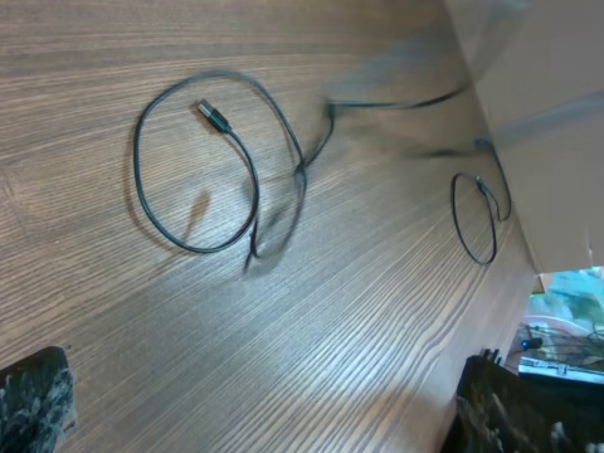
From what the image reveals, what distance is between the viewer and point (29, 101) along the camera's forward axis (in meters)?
0.24

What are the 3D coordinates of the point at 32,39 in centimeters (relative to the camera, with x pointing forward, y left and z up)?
(24.6, 17.2, 12.0)

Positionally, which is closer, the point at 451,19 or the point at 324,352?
the point at 324,352

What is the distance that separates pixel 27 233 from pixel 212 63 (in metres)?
0.22

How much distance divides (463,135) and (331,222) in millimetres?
480

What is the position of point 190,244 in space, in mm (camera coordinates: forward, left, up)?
(304, 85, -14)

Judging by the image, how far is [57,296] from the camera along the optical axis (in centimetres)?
22.9

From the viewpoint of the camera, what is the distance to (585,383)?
1.63 metres

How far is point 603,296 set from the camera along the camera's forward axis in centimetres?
229.2

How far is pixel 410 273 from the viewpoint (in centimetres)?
54.1

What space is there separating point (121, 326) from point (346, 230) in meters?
0.27

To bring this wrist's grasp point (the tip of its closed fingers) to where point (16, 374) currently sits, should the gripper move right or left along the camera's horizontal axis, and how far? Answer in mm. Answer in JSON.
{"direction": "left", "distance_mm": 45}

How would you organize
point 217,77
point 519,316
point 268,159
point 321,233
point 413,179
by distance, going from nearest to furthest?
point 217,77 < point 268,159 < point 321,233 < point 413,179 < point 519,316

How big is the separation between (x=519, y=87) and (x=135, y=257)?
2.879 ft

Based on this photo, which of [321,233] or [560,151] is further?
[560,151]

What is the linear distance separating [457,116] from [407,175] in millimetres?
284

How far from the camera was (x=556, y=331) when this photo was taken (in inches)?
97.09

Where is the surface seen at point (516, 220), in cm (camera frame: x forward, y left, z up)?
(93.6, -47.1, 1.2)

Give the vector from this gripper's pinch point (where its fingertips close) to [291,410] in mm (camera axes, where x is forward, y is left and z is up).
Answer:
(250, 1, -122)

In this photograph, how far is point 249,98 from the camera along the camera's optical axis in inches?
15.13

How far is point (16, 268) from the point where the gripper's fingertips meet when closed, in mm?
195

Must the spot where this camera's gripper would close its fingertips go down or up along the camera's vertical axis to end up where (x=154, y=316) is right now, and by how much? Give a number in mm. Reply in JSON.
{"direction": "down", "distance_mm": 27}

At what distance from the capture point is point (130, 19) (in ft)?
1.00

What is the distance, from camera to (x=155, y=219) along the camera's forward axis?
28.6 centimetres

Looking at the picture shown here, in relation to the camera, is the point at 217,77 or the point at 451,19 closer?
the point at 217,77

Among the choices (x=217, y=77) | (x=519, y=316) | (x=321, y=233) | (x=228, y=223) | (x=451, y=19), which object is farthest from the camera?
(x=451, y=19)

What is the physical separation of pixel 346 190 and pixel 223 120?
0.583ft
